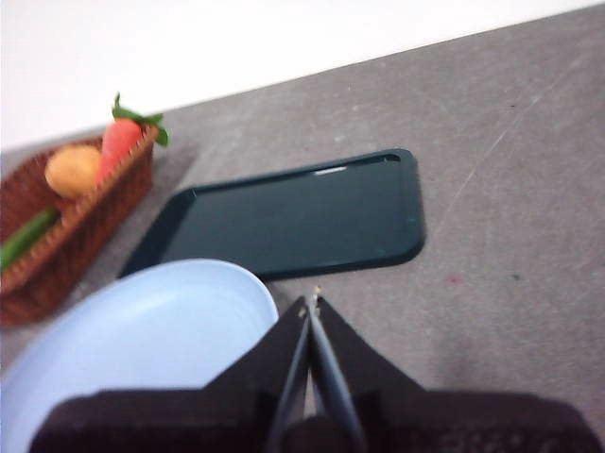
Prompt: The spot at pixel (56, 58) or the spot at pixel (312, 135): which one is nearer the camera?
Response: spot at pixel (312, 135)

Prompt: What is the depth value of the spot at pixel (364, 75) (cm)? Leave out the unit.
Response: 65.6

Prompt: How far back from the lens is the spot at pixel (477, 285) (cm)? Leave out the unit.
Response: 27.3

